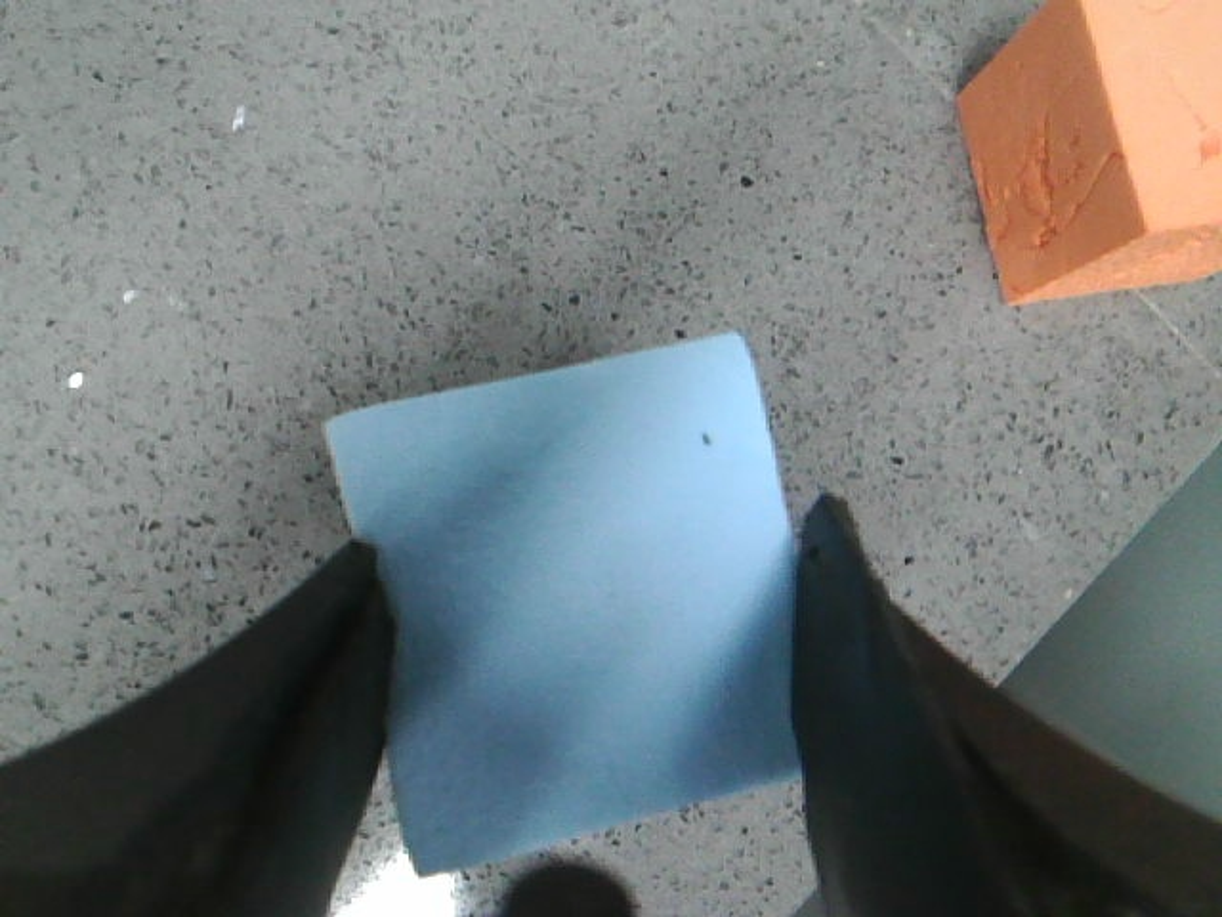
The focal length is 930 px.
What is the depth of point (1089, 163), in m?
0.216
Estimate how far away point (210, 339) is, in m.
0.238
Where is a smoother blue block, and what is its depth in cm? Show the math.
Pixel: (579, 526)
Endpoints: (535, 376), (624, 819)
Span in pixels = √((624 - 535)² + (819 - 376)²) = 452 px
Actual span ≈ 5.6 cm
Distance from the camera = focal length · actual span / span in pixels = 930 · 5.6 / 452 = 11.5 cm
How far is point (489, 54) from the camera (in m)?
0.259
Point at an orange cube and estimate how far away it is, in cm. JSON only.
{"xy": [1093, 115], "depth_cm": 21.2}
